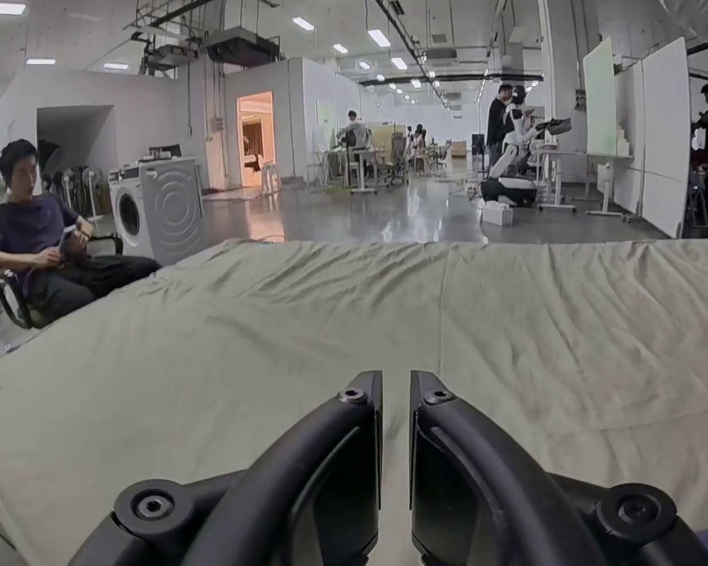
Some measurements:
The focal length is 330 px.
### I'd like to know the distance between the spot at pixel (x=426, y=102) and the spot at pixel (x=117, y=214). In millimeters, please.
Estimated: 6372 millimeters.

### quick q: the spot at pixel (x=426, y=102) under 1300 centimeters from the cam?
Yes.

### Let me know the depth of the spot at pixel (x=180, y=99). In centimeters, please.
Approximately 613.0 centimeters.

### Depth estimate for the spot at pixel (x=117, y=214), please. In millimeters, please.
Approximately 2288 millimeters.

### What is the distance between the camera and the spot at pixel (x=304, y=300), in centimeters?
That's 71.9 centimeters.

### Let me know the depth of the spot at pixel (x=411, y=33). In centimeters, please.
Roughly 617.8 centimeters.

